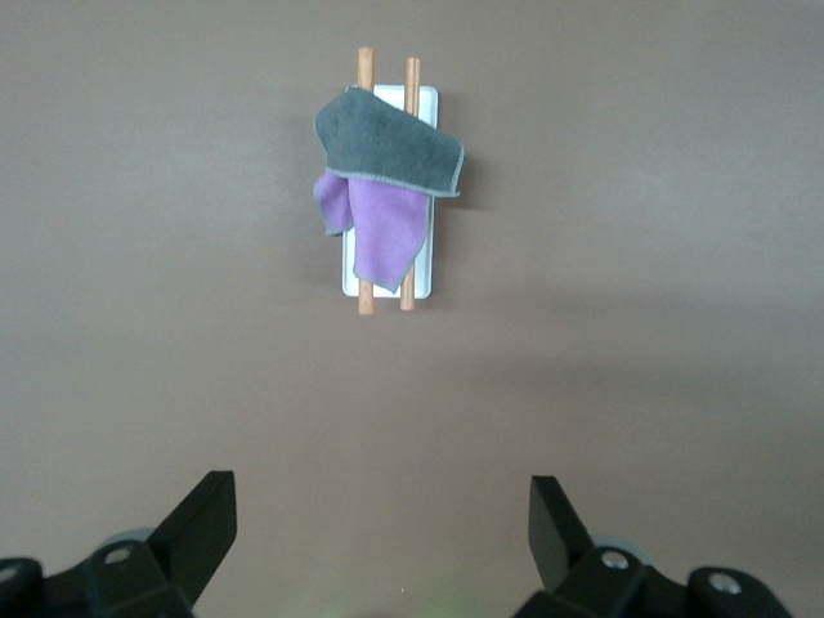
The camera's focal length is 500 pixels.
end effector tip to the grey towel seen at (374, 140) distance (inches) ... 14
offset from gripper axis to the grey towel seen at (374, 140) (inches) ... left by 1; up by 8
